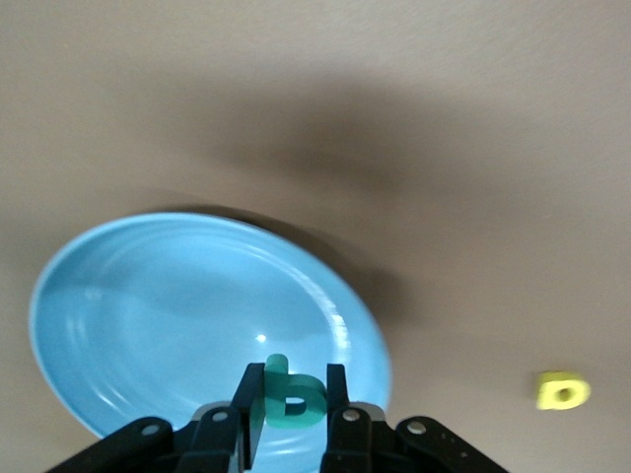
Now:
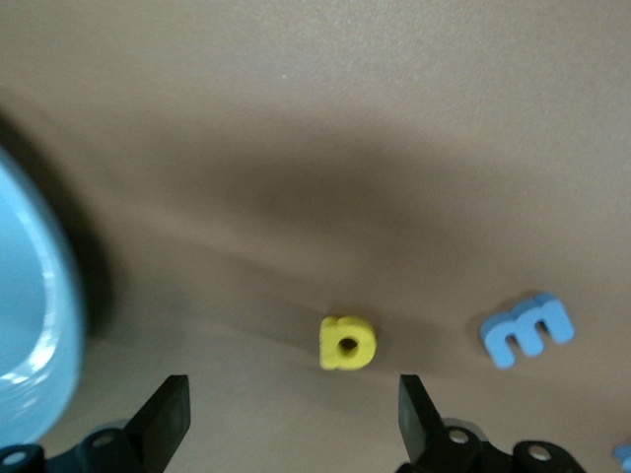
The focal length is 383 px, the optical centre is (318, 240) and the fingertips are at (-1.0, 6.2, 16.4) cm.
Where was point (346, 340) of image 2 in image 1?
[563, 390]
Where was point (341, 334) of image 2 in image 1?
[560, 386]
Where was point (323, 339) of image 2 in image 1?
[544, 390]
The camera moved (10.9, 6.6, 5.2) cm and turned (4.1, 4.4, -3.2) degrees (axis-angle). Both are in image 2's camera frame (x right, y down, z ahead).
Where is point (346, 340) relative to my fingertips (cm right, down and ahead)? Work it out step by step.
In image 1: (563, 390)
Lens distortion: small
Without the rotation = (563, 390) rotated by (-4.1, -4.4, 3.2) degrees = (521, 428)
Shift in x = 521 - 346 = 175 px
Pixels from centre = 521 - 318 = 203 px
Depth = (focal length × move right - pixels from centre × move ahead) / shift = (383 × 10.9 - 203 × 5.2) / 175 = (4174.7 - 1055.6) / 175 = 3119.1 / 175 = 17.8 cm
Right of the camera = (x - centre x) × depth / focal length = (346 - 318) × 17.8 / 383 = 1.3 cm
Down from the camera = (y - centre y) × depth / focal length = (340 - 240) × 17.8 / 383 = 4.6 cm
From the fingertips = (right, down, depth) - fingertips = (1.3, 4.6, 17.8) - (-1.0, 6.2, 16.4) = (2.3, -1.6, 1.4) cm
If I closed now, would that point be between the fingertips? no
